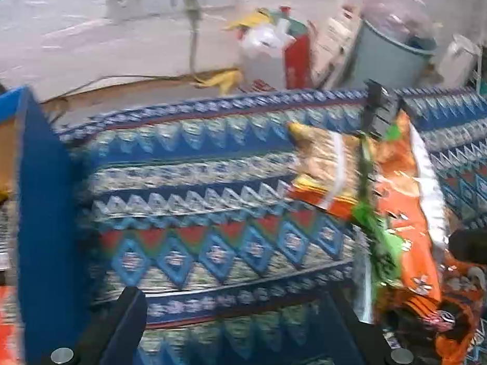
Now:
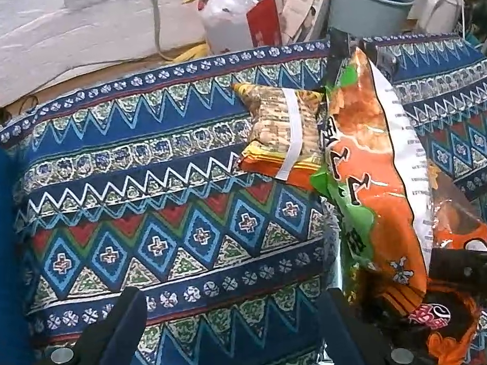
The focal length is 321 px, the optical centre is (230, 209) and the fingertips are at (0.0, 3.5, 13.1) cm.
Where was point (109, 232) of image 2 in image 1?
[175, 238]
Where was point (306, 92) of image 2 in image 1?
[347, 136]
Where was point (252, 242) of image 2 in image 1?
[296, 258]
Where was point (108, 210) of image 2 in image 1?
[173, 218]
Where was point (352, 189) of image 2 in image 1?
[389, 221]
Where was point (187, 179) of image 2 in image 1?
[243, 200]
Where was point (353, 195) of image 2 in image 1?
[389, 226]
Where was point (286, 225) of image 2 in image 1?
[324, 247]
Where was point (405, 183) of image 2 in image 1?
[428, 220]
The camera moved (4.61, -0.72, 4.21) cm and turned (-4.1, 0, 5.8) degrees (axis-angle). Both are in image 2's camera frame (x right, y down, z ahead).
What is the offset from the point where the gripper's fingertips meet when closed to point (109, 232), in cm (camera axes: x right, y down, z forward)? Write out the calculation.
Match in image 1: (175, 238)
Lens distortion: too large to triangulate
Depth by eye ≈ 23.0 cm
Right of the camera ≈ -9.1 cm
Down from the camera ≈ 1.8 cm
From the fingertips = (right, down, depth) − fingertips = (-9.1, 1.8, 23.0) − (0.0, 3.5, 13.1) = (-9.1, -1.7, 9.9) cm
Between the fingers? no
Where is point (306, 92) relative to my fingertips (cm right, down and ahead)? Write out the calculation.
Match in image 1: (347, 136)
Lens distortion: too large to triangulate
Depth by eye ≈ 25.6 cm
Right of the camera ≈ 6.5 cm
Down from the camera ≈ -10.0 cm
From the fingertips = (right, down, depth) − fingertips = (6.5, -10.0, 25.6) − (0.0, 3.5, 13.1) = (6.5, -13.5, 12.5) cm
Between the fingers? no
